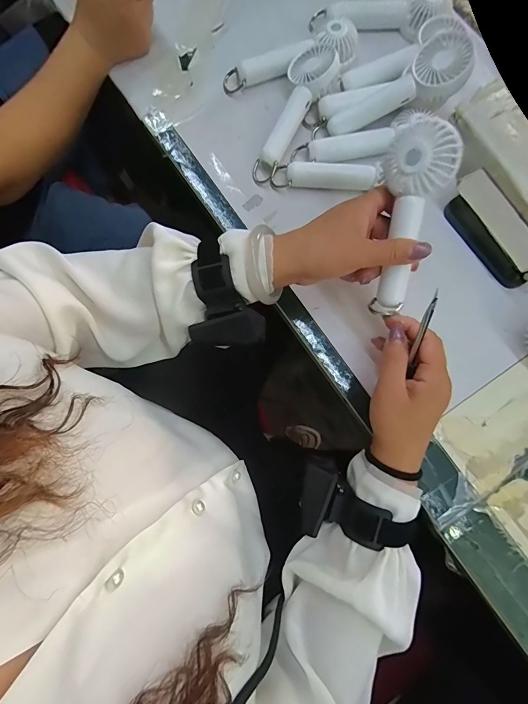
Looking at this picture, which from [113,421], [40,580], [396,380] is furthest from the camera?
[396,380]

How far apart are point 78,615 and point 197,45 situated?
0.58 meters

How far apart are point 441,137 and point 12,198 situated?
0.46 metres

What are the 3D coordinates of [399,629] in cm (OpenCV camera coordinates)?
(10.6, 21.7, 26.4)

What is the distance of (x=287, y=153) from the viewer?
0.39 m

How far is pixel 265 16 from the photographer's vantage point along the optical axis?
445mm

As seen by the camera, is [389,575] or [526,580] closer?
[389,575]

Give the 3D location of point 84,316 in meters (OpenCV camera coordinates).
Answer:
(-0.156, -0.031, 0.294)

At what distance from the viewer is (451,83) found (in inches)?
13.31

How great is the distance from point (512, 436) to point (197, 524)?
31.1 centimetres

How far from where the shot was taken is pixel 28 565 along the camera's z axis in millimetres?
150

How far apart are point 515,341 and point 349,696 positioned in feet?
1.16

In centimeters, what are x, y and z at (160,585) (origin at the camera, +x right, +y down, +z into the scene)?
(-6.1, 13.6, 19.7)

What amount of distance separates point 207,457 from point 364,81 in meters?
0.45

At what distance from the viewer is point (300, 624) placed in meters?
0.29

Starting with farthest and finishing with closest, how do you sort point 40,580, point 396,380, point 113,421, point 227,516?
1. point 396,380
2. point 227,516
3. point 113,421
4. point 40,580

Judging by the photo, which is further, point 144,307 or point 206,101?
point 206,101

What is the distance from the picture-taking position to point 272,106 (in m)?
0.41

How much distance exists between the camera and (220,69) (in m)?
0.42

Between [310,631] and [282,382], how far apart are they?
2.925 feet

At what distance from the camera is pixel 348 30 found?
392mm

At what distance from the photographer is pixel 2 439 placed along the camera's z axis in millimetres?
151

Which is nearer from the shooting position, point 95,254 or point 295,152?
point 95,254
